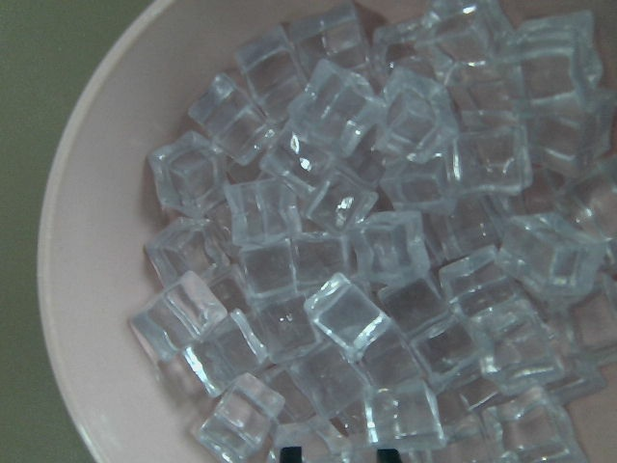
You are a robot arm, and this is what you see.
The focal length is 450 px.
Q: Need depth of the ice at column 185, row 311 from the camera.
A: 16.4 centimetres
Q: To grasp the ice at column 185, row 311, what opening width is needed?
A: 2.1 centimetres
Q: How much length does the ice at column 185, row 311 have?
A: 3.1 centimetres
